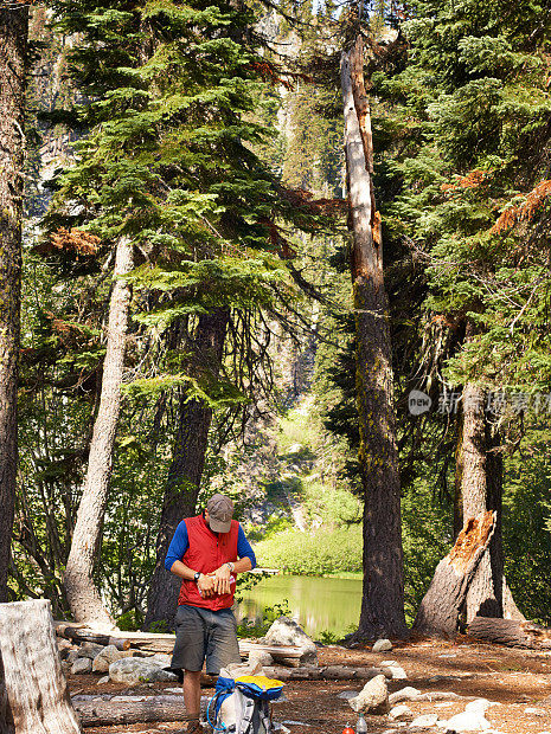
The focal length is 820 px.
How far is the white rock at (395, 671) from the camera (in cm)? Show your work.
Endpoints: (380, 663), (407, 678)
Physical span ≈ 32.5 cm
Apparent span = √((407 - 380)² + (678 - 663)²) = 31 px
Depth = focal length × physical span / apparent span = 820 × 32.5 / 31 = 859.7 cm
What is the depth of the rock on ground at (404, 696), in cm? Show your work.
Endpoints: (388, 697), (421, 692)
Physical span ≈ 28.6 cm
Apparent span = √((421 - 388)² + (697 - 692)²) = 33 px
Depth = focal length × physical span / apparent span = 820 × 28.6 / 33 = 710.7 cm
